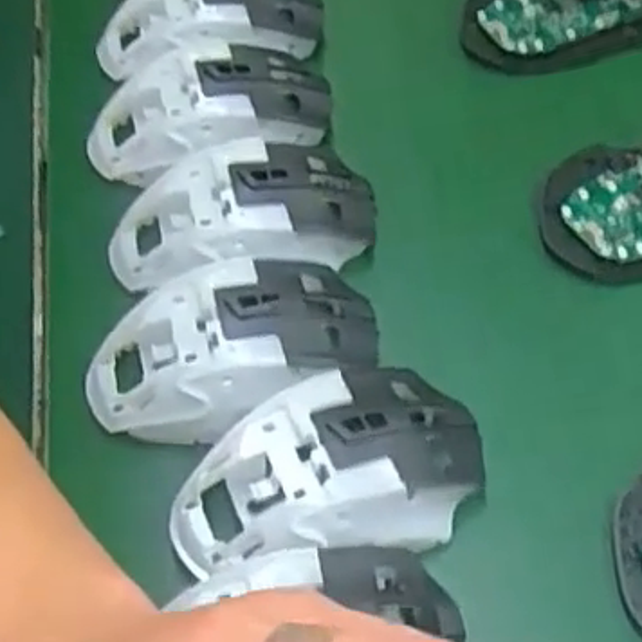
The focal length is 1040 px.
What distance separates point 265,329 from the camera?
40.4cm

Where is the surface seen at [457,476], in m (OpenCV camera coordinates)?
(0.049, 0.056, 0.382)

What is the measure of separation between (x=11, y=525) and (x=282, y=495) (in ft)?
0.317

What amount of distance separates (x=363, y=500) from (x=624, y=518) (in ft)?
0.327

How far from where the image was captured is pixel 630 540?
0.380 meters

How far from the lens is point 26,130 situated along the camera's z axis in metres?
0.508

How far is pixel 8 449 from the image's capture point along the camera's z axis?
13.33 inches

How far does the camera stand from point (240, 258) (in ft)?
1.382

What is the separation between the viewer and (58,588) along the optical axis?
11.35 inches

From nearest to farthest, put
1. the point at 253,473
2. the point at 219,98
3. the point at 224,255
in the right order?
the point at 253,473 → the point at 224,255 → the point at 219,98

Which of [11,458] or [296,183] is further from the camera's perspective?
[296,183]

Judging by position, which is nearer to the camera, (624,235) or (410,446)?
(410,446)

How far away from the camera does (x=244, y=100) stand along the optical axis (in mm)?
477

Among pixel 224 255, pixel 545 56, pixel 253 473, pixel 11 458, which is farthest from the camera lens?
pixel 545 56

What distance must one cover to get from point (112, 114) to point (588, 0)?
0.253 metres

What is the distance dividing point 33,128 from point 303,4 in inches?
6.08

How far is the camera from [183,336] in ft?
1.341

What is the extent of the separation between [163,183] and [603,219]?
7.64 inches

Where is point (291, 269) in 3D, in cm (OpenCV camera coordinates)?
(-1.2, -2.1, 43.1)

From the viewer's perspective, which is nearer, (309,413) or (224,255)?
(309,413)

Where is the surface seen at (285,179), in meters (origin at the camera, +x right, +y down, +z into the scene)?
(-0.015, -0.061, 0.446)

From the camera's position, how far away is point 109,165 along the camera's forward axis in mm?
487

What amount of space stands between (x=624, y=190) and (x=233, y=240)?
17.8cm
